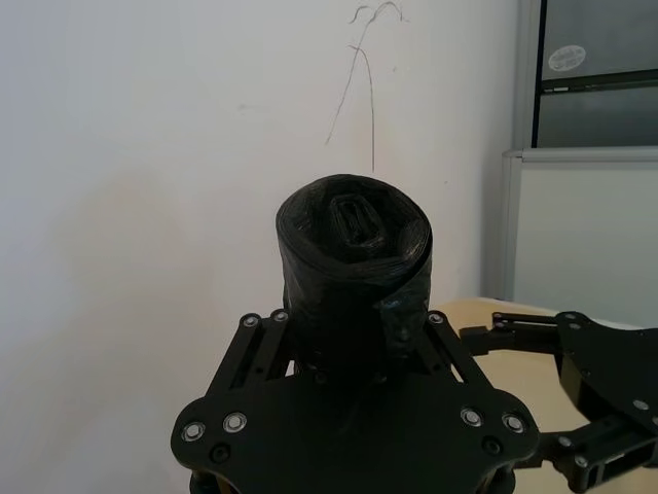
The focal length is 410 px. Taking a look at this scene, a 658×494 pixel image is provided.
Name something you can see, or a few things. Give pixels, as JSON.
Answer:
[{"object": "roll", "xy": [355, 267]}]

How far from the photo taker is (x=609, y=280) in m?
0.786

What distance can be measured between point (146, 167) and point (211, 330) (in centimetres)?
10.7

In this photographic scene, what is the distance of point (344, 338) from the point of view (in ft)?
0.393

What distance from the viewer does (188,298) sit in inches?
9.38

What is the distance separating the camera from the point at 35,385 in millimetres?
170

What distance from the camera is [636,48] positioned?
3.220 ft

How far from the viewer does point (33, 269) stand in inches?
6.56

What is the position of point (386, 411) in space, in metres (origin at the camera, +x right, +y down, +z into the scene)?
(0.015, 0.043, 0.107)

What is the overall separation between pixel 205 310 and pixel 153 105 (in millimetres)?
121

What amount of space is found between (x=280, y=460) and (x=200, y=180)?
179 mm

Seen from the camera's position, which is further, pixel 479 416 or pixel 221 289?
pixel 221 289

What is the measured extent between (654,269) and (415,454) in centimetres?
87.7

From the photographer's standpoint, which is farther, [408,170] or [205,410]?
[408,170]

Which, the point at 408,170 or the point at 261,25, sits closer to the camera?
the point at 261,25

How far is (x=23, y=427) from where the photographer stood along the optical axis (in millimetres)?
167

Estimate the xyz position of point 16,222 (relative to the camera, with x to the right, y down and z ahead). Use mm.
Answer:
(-124, -10, 160)

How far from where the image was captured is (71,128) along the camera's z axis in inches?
6.86
